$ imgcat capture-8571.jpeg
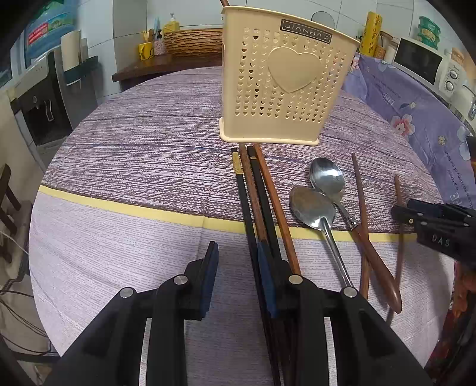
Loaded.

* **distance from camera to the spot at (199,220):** 143 mm.
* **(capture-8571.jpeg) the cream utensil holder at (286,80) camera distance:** 147 mm.
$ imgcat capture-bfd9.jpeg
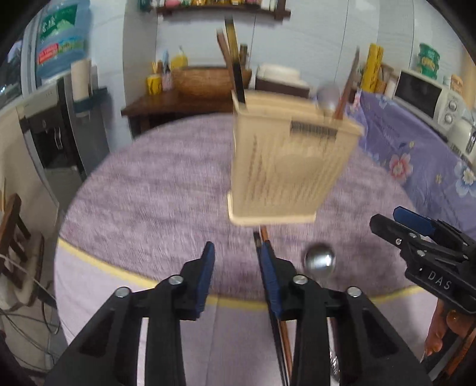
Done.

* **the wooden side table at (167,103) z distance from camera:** 648 mm.
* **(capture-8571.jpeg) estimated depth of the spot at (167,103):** 268 mm.
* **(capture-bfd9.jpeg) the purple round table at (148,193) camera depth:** 268 mm.
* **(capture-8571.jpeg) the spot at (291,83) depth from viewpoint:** 150 mm.
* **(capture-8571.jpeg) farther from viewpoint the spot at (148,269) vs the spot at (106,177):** The spot at (106,177).
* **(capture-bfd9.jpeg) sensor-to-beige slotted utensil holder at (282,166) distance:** 180 mm.
